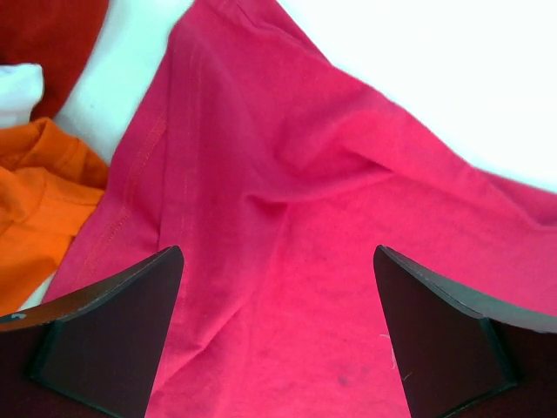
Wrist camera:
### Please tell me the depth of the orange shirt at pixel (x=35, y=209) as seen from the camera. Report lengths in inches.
The depth is 7.2 inches.

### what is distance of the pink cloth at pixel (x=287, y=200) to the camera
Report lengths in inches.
Roughly 8.9 inches from the viewpoint.

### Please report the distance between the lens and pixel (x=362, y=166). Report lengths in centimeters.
Its depth is about 25.5 centimeters.

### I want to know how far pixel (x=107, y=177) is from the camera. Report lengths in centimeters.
22.5 centimeters from the camera.

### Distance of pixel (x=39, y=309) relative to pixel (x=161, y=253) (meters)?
Roughly 0.053 meters in a straight line.

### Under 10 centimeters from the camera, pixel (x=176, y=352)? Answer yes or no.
no

